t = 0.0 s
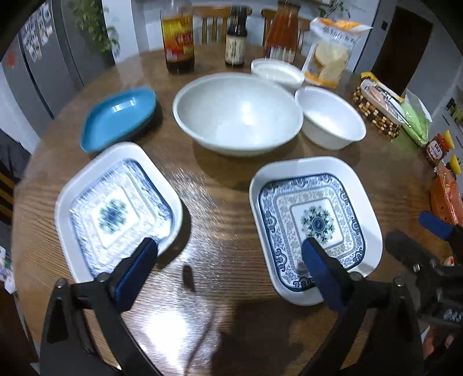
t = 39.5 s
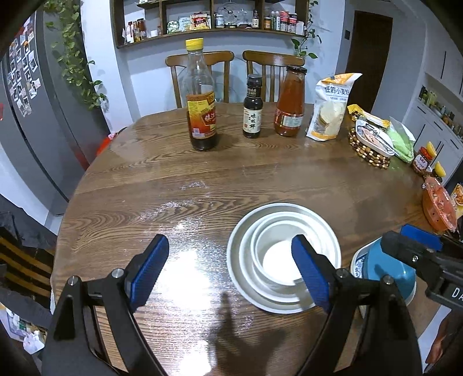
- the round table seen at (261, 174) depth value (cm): 33.5
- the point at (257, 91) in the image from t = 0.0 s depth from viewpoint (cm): 21.9
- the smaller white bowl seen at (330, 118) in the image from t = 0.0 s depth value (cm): 25.0
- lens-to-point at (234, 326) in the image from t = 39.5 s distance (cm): 16.9
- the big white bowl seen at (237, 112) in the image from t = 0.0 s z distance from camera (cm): 23.2
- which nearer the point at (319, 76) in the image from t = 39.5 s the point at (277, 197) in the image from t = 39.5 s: point at (277, 197) in the image from t = 39.5 s
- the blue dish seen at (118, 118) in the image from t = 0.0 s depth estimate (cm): 23.1
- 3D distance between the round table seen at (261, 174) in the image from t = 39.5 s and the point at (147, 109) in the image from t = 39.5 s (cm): 125.2
